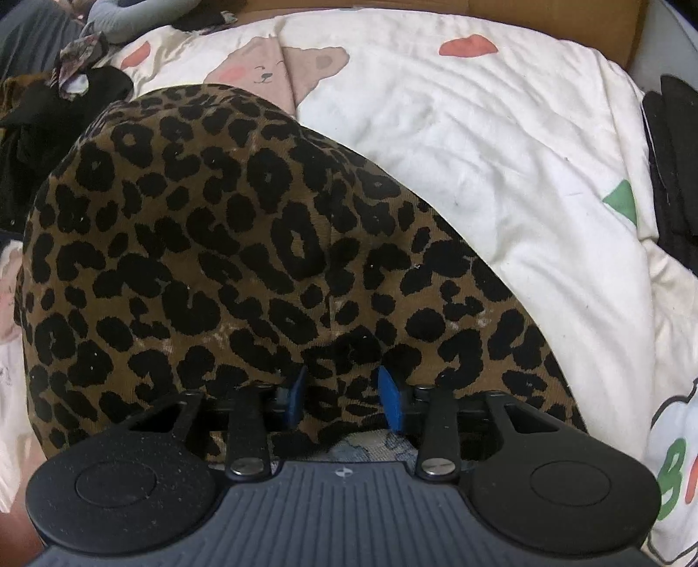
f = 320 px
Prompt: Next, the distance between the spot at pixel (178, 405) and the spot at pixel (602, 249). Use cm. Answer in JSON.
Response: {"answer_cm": 20.8}

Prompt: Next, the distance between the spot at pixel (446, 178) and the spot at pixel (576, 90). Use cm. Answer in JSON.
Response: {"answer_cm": 19.3}

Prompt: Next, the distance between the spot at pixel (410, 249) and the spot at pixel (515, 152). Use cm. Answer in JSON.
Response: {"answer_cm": 11.6}

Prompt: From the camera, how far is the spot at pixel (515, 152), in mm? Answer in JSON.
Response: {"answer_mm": 184}

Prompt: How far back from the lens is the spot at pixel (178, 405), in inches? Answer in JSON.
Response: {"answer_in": 3.0}

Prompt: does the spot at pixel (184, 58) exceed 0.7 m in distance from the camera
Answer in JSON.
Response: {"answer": false}

